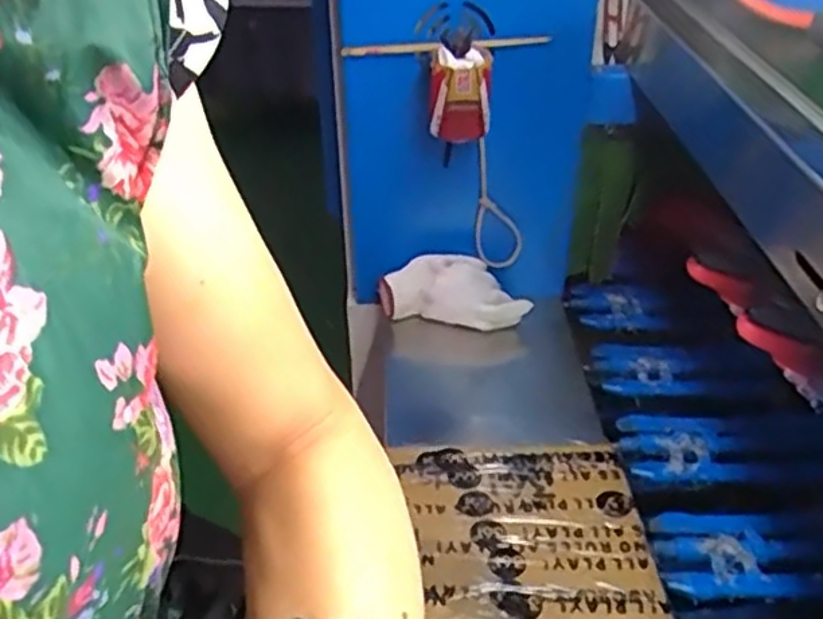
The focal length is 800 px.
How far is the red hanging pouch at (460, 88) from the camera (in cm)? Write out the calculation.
Edges: (474, 45), (469, 141)
Real size ~ 10.5 cm
Size in pixels = sqrt((474 - 469)**2 + (141 - 45)**2) = 96 px
Depth = focal length * real size / size in pixels = 800 * 10.5 / 96 = 87.5 cm
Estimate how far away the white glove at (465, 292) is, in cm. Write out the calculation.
Edges: (379, 285), (533, 304)
Real size ~ 19.6 cm
Size in pixels = sqrt((533 - 379)**2 + (304 - 285)**2) = 155 px
Depth = focal length * real size / size in pixels = 800 * 19.6 / 155 = 101.2 cm
